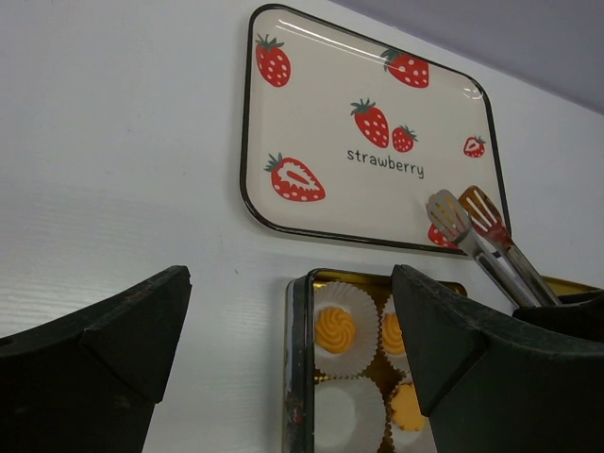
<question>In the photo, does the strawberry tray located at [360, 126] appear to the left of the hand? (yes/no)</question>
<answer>No</answer>
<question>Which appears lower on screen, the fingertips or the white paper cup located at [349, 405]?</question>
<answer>The white paper cup located at [349, 405]</answer>
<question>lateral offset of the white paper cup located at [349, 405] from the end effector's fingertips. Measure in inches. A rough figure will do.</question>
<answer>2 to the right</answer>
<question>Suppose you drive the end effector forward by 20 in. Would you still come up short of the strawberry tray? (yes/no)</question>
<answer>No</answer>
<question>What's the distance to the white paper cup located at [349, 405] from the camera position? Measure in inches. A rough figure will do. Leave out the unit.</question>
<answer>13</answer>
